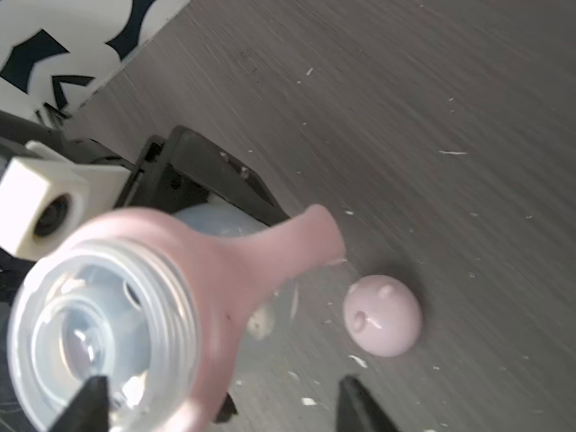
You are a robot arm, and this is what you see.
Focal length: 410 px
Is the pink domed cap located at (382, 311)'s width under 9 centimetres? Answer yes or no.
Yes.

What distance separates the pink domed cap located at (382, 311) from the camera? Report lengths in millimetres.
It's about 346 millimetres away.

